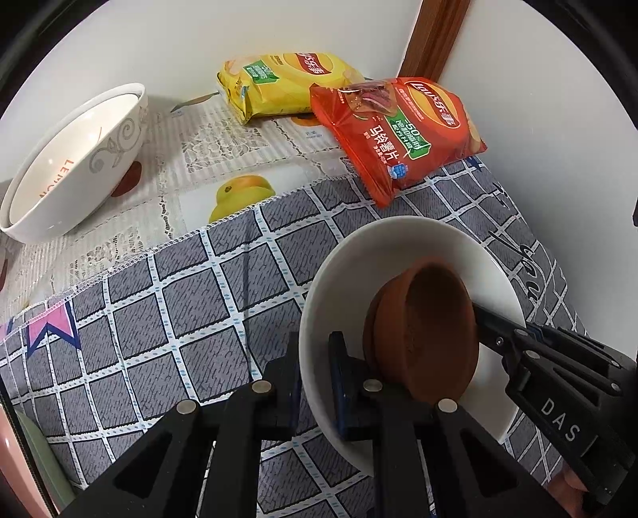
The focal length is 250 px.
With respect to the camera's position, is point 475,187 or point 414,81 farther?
point 475,187

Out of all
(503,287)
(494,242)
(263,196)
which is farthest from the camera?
(494,242)

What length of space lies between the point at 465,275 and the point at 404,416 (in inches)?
3.74

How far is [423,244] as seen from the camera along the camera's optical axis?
11.8cm

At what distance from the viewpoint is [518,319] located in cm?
10.0

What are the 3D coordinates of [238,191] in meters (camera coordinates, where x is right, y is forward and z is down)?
(-0.055, 0.163, -0.062)

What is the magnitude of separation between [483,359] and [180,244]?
0.205 metres

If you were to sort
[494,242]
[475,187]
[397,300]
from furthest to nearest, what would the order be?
[475,187] → [494,242] → [397,300]

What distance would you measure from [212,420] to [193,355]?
0.232 ft

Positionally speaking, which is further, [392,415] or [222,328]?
[222,328]

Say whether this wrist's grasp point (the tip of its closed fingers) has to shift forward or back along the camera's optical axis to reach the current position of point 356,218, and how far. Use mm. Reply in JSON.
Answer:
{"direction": "forward", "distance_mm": 38}

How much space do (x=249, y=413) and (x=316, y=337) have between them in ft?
0.121

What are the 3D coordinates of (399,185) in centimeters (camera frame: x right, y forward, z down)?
(6.2, 16.4, -6.7)

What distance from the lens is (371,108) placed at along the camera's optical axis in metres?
0.150

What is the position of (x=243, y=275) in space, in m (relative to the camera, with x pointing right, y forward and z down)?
(-0.043, 0.143, -0.002)

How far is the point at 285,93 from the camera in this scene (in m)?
0.185

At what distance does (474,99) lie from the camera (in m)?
0.276

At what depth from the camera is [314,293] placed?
0.087m

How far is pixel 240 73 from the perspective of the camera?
17.1cm

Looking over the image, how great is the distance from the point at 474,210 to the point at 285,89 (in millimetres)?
219

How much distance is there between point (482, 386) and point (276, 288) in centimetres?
13.8

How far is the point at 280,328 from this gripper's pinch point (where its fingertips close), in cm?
2.1

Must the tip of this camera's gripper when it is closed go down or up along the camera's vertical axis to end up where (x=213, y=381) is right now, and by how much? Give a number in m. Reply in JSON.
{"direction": "down", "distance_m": 0.023}

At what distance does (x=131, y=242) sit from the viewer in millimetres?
139

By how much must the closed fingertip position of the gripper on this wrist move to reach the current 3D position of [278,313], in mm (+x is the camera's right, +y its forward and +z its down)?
(-21, 9, -14)

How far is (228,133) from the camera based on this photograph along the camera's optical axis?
20.2cm

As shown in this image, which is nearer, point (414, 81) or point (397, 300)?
point (397, 300)
